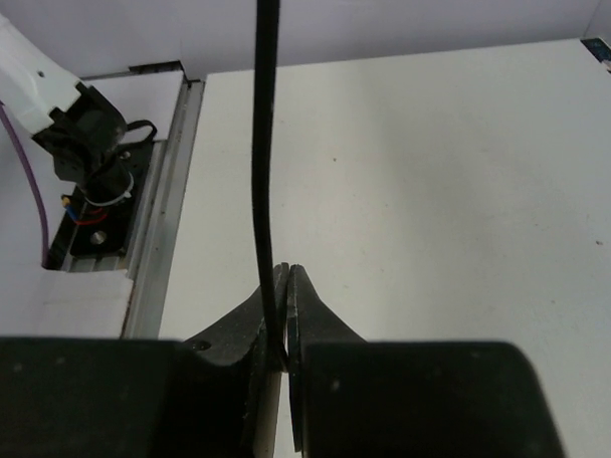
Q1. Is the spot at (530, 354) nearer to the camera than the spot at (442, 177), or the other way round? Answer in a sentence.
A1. Weighing the spot at (442, 177) against the spot at (530, 354) for camera distance, the nearer is the spot at (530, 354).

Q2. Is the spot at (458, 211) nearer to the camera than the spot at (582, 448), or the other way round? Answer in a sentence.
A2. Weighing the spot at (582, 448) against the spot at (458, 211) for camera distance, the nearer is the spot at (582, 448).

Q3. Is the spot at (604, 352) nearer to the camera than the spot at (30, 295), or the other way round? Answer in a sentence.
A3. Weighing the spot at (30, 295) against the spot at (604, 352) for camera distance, the nearer is the spot at (604, 352).

